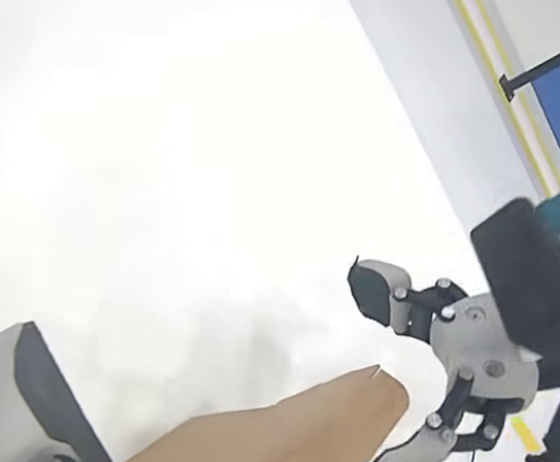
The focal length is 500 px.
(1) i need the depth for the spot at (217, 286)
(1) 36.7 centimetres
(2) 77.0 centimetres
(3) 25.3 centimetres
(4) 53.1 centimetres
Solution: (1)
(2) If I'm looking through this camera, how far away is the spot at (158, 319)?
(1) 20.9 centimetres
(2) 32.6 centimetres
Solution: (2)
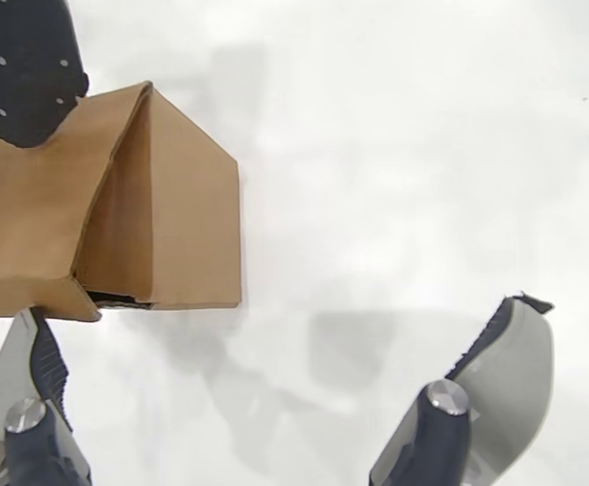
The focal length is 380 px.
(3) i need the depth for the spot at (471, 403)
(1) 5.7 centimetres
(2) 8.5 centimetres
Solution: (2)
(4) If I'm looking through this camera, how far away is the brown carton at (169, 215)?
(1) 14.9 centimetres
(2) 24.0 centimetres
(3) 9.2 centimetres
(4) 38.6 centimetres
Solution: (1)
